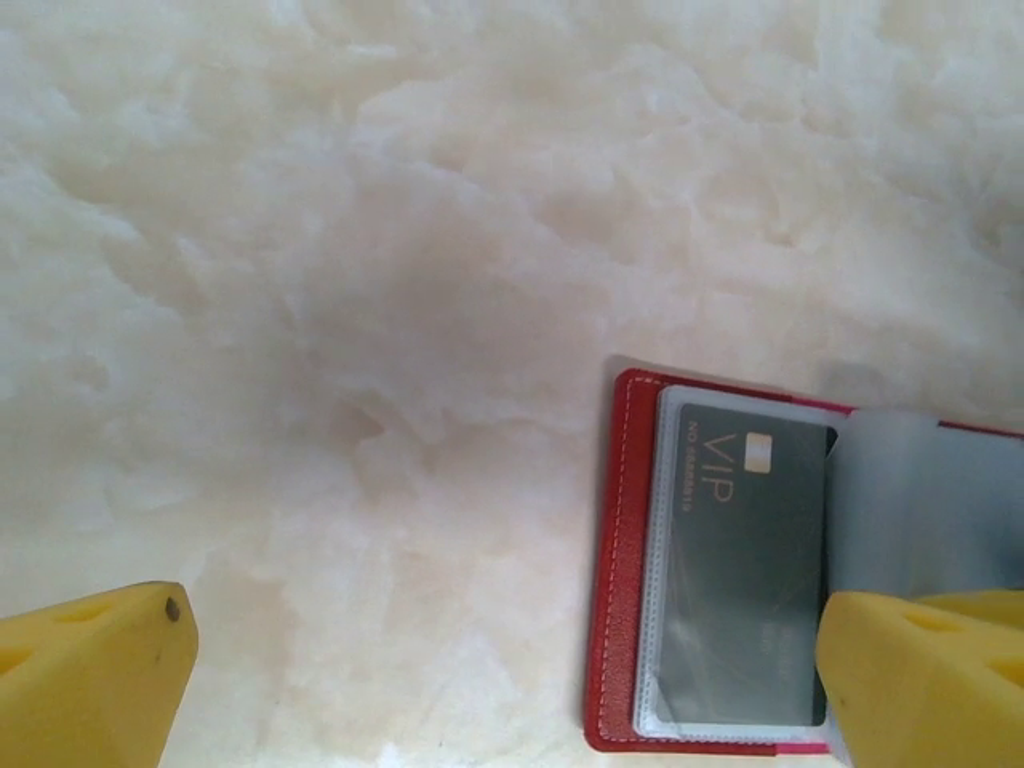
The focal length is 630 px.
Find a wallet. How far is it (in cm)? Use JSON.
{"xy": [752, 496], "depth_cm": 18.0}
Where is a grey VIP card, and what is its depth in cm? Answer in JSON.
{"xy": [744, 596], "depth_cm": 17.5}
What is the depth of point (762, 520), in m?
0.179
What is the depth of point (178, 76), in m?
0.169
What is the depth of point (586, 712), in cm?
17.0
